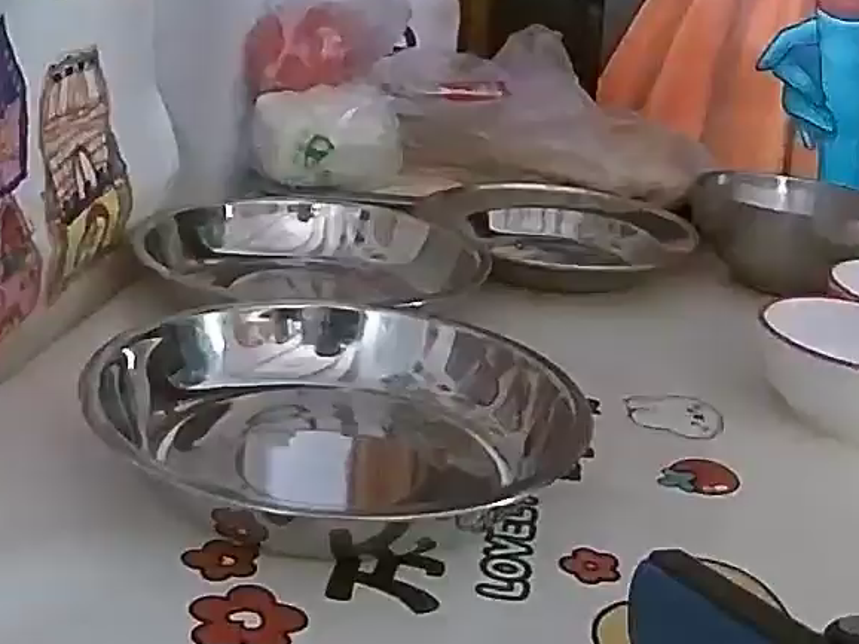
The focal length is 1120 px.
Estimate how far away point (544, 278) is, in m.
0.557
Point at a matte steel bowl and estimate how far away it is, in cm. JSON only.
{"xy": [269, 244], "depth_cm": 54.4}
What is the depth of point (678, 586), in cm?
11.8
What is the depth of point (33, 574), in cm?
30.5
